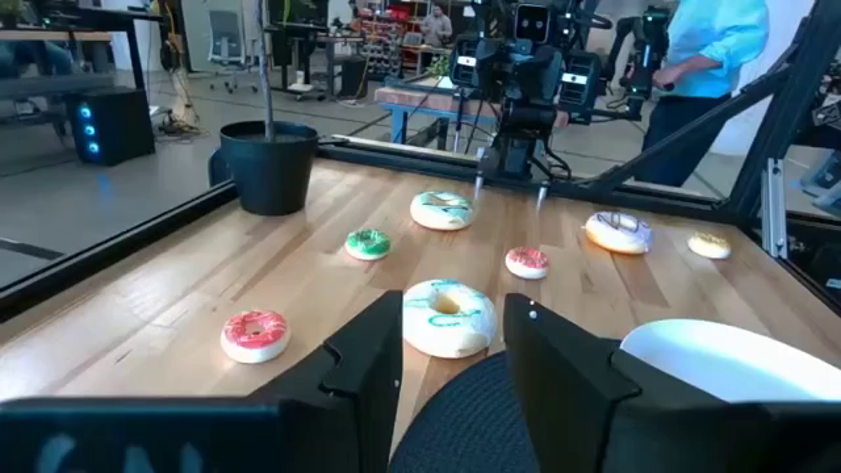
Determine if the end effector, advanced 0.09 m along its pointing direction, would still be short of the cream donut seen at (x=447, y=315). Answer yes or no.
Yes

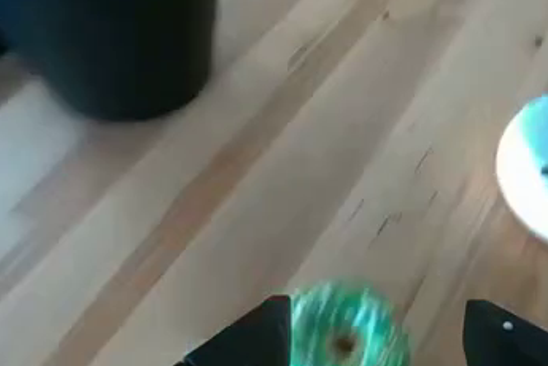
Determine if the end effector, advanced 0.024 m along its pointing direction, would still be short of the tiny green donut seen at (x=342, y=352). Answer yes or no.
Yes

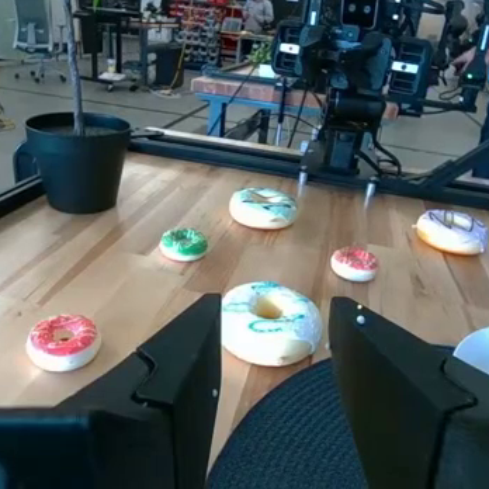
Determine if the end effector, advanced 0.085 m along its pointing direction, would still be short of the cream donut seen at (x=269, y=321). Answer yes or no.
Yes

